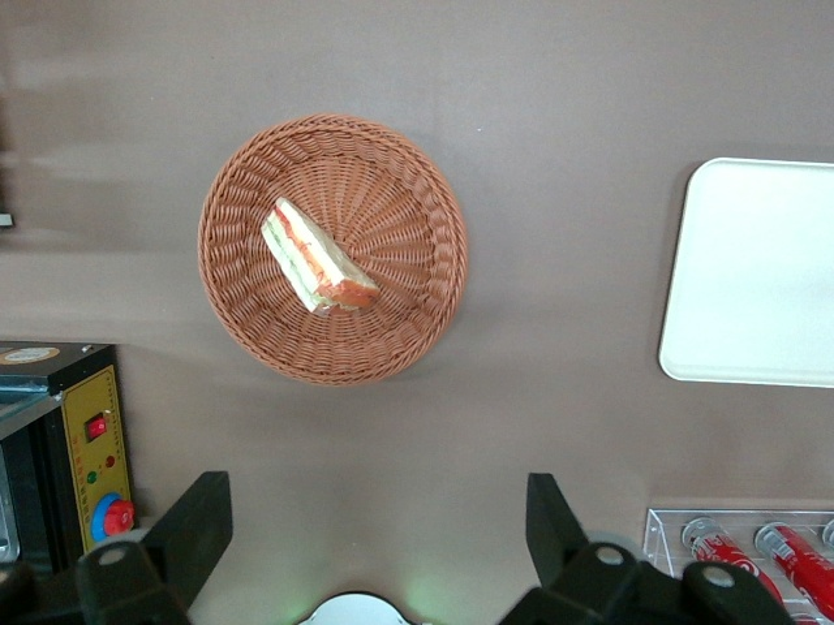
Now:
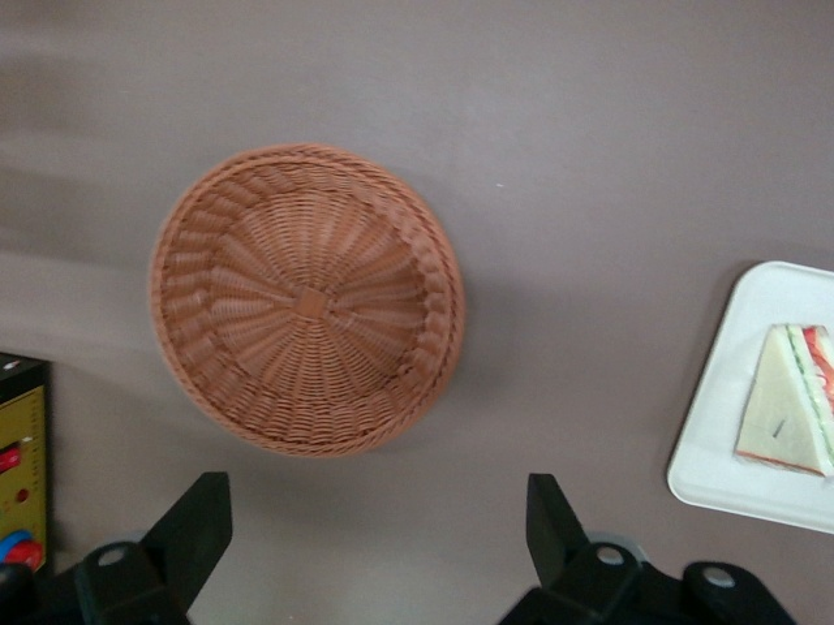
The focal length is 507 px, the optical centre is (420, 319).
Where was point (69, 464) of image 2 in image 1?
[142, 434]
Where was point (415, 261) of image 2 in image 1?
[418, 204]
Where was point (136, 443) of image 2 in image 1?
[198, 406]
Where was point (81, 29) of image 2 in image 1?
[109, 50]
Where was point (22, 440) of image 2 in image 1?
[104, 412]
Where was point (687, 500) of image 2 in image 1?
[679, 377]
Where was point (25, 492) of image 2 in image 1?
[112, 459]
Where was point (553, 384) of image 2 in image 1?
[550, 294]
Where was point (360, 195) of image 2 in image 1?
[364, 155]
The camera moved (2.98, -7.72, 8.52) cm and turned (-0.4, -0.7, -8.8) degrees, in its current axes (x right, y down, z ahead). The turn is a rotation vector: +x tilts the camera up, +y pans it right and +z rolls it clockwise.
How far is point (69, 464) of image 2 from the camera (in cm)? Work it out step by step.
Match in image 1: (142, 434)
Lens distortion: small
Without the rotation = (142, 434) rotated by (0.4, 0.7, 8.8) degrees = (136, 387)
Shift in y = 387 - 464 = -77 px
Pixels from centre = 387 - 319 = 68 px
Depth = (focal length · move down - pixels from centre · move ahead) / shift = (507 · (-7.72) - 68 · 8.52) / (-77) = (-3914.04 - 579.36) / (-77) = -4493.4 / (-77) = 58.4 cm
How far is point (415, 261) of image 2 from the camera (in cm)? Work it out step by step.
Match in image 1: (418, 204)
Lens distortion: small
Without the rotation = (418, 204) rotated by (0.4, 0.7, 8.8) degrees = (442, 202)
Shift in y = 202 - 261 = -59 px
Pixels from centre = 202 - 319 = -117 px
Depth = (focal length · move down - pixels from centre · move ahead) / shift = (507 · (-7.72) - (-117) · 8.52) / (-59) = (-3914.04 - (-996.84)) / (-59) = -2917.2 / (-59) = 49.4 cm
